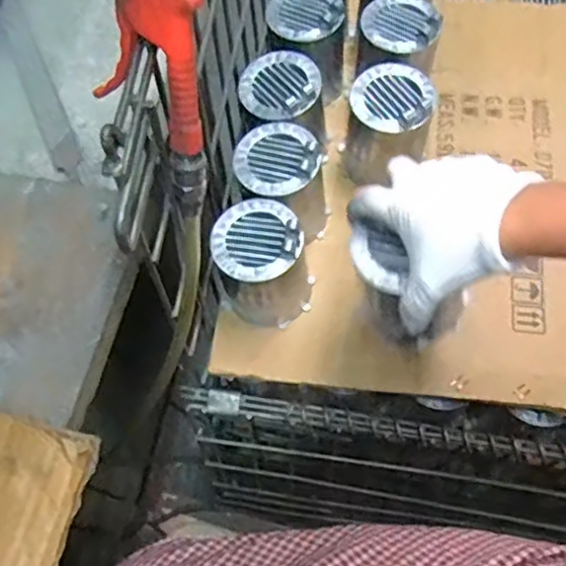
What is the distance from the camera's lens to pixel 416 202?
0.453 meters

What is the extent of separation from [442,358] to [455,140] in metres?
0.276

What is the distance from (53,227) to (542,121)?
1.954ft

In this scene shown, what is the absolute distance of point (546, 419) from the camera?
64.9 centimetres

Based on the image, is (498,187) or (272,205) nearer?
(498,187)

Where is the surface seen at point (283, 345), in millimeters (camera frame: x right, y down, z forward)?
(1, 66, 672)

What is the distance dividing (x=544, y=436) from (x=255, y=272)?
0.360m

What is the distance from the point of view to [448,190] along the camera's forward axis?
448 mm

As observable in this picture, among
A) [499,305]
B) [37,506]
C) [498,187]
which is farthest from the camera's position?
[499,305]

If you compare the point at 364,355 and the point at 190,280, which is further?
the point at 364,355

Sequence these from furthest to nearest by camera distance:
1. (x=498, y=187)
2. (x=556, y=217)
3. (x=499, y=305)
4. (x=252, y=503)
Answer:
(x=252, y=503), (x=499, y=305), (x=498, y=187), (x=556, y=217)

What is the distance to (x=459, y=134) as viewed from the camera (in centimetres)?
76.8

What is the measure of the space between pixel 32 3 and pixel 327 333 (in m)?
0.447

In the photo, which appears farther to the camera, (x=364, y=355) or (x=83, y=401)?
(x=364, y=355)

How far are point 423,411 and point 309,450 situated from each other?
168 millimetres

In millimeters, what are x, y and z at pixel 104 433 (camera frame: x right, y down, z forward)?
(-235, 198, 834)

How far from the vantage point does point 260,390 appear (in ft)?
2.324

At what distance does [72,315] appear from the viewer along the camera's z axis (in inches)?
16.18

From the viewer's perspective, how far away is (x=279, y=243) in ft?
1.938

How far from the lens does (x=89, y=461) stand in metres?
0.367

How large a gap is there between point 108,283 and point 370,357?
0.331 meters

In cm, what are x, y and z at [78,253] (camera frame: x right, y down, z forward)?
(-13.8, -2.0, 42.9)

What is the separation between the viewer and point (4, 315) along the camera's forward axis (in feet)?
1.368
